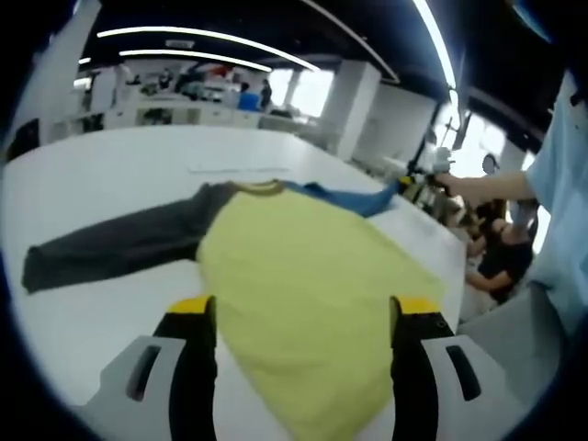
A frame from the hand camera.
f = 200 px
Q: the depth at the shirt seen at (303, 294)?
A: 8.5 in, roughly.
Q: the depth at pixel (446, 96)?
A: 112.6 in, roughly.
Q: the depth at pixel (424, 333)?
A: 2.5 in, roughly.
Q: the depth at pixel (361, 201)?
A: 20.9 in, roughly.
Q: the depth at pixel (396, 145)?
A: 158.5 in, roughly.
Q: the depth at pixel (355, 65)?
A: 133.9 in, roughly.
